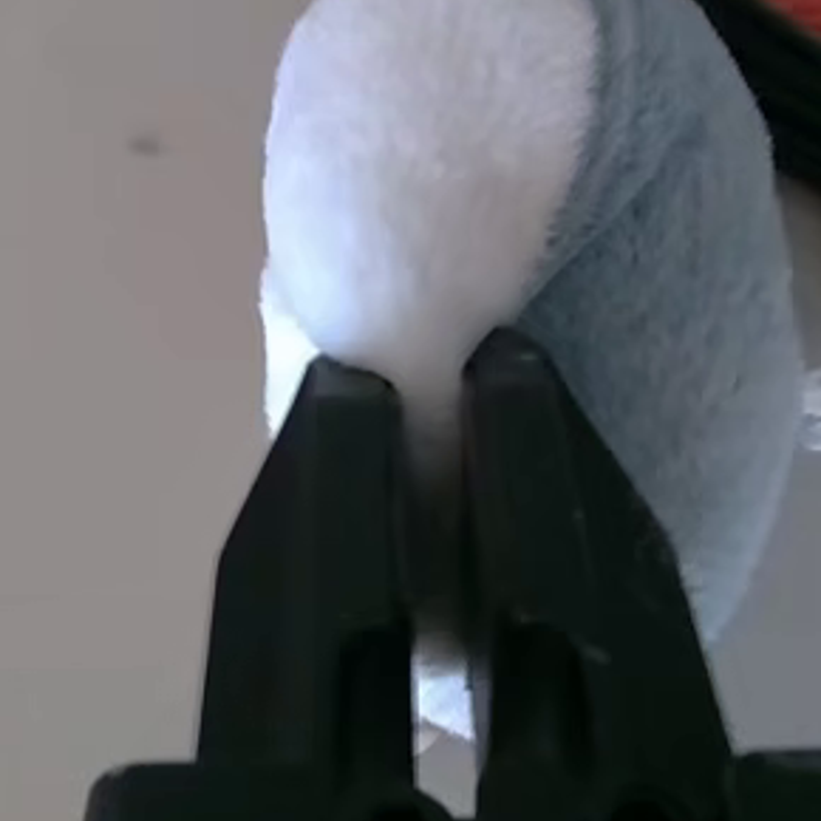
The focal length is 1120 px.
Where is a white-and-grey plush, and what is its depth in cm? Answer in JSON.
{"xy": [519, 137], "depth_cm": 12.1}
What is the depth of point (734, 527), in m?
0.120
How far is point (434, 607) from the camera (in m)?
0.109
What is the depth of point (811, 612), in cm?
15.0
